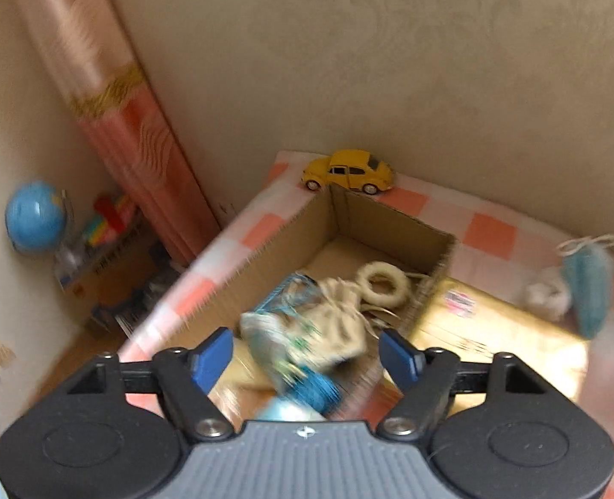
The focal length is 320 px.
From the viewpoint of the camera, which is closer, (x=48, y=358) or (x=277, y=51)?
(x=277, y=51)

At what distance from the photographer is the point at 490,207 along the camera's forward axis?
0.326 m

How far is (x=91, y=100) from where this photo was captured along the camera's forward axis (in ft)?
1.565

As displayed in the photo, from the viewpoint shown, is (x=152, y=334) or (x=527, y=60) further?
(x=152, y=334)

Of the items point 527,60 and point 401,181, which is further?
point 401,181

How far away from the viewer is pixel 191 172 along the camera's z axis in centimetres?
76.4

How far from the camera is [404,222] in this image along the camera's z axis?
0.856ft

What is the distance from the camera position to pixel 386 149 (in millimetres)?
386

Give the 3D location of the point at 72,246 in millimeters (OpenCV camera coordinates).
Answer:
(-734, -15, 801)

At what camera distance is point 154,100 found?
0.607 meters

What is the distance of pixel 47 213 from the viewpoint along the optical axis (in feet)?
2.055

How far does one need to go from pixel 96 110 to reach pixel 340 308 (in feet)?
2.000

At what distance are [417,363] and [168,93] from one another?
0.686 meters

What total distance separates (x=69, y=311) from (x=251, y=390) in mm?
1049

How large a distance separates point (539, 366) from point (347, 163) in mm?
297

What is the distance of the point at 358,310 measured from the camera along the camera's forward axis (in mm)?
257

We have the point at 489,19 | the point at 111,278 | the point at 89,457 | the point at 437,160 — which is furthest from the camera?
the point at 111,278

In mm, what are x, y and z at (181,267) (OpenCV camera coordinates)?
(-397, 55, 955)

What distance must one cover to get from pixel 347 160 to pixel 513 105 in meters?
0.205

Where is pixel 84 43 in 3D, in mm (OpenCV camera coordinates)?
(-428, -402, 402)

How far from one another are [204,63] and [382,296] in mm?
465

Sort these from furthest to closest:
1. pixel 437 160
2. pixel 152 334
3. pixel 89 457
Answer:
pixel 437 160 → pixel 152 334 → pixel 89 457

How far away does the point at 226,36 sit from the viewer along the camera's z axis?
15.09 inches
